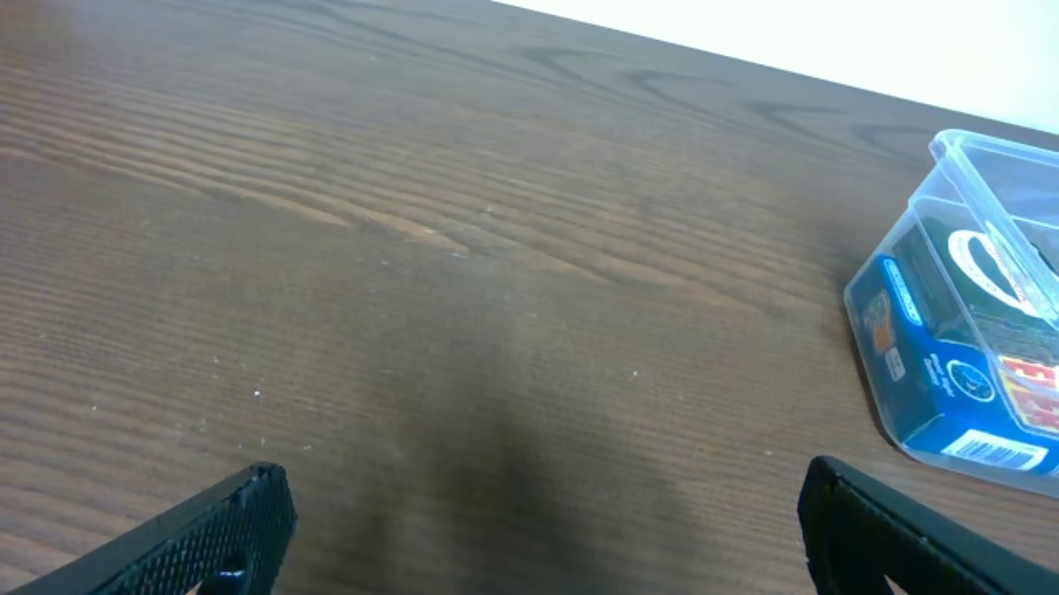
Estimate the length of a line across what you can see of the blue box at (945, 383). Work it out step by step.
True size ≈ 5.5 cm
Endpoints: (891, 434), (980, 351)
Size in the image = √((980 - 891)² + (434 - 351)²) = 122 px
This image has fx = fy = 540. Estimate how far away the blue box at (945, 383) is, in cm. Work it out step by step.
Depth = focal length × true size / size in the image = 540 × 5.5 / 122 = 24.3 cm
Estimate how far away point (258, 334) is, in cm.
22.5
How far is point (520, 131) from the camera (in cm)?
36.3
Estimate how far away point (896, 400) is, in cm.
24.1
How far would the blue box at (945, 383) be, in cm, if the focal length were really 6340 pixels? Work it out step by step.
Depth = focal length × true size / size in the image = 6340 × 5.5 / 122 = 285.8 cm
